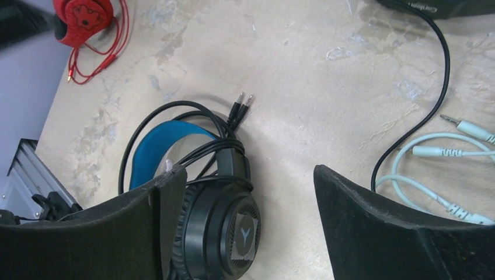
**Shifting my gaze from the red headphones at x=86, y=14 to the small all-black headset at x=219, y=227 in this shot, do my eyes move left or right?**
Right.

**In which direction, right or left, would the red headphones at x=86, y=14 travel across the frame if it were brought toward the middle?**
Right.

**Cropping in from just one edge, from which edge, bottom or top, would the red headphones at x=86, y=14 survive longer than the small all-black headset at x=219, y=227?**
Bottom.

